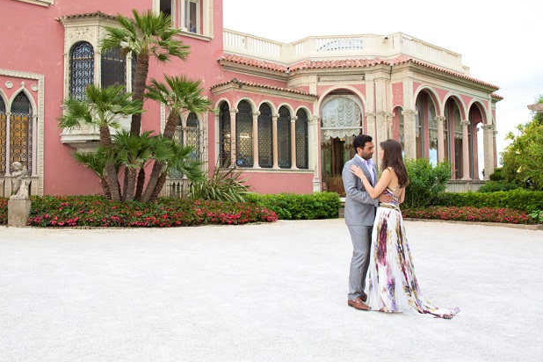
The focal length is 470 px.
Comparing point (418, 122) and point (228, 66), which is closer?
point (228, 66)

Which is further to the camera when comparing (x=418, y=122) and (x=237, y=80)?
(x=418, y=122)

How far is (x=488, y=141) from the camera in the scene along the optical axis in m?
26.7

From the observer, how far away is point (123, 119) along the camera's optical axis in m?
15.3

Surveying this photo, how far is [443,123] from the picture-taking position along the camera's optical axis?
23.4 m

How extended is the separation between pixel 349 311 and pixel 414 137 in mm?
18157

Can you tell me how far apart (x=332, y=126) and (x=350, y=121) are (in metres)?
0.83

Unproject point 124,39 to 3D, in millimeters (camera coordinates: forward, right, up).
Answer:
(12533, -4015, 3848)

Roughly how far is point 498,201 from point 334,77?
29.3ft

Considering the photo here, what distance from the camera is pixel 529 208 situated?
15.1m

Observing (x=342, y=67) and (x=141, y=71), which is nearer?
(x=141, y=71)

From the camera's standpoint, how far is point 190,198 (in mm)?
15382

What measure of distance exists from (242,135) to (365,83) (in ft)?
22.2

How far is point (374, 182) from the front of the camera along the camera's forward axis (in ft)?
16.2

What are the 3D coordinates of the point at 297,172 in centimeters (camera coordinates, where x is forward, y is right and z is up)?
(1948, 106, 34)

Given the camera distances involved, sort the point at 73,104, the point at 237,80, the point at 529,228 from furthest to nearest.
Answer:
the point at 237,80
the point at 529,228
the point at 73,104

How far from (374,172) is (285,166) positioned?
14.6m

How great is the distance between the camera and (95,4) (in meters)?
16.3

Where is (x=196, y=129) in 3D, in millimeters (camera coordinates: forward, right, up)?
(18373, -2980, 2034)

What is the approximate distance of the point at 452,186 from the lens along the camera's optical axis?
77.2ft

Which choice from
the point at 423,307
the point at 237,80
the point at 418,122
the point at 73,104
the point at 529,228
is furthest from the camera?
the point at 418,122

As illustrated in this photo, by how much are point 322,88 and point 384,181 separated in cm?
1734

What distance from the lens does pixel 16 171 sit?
11914mm
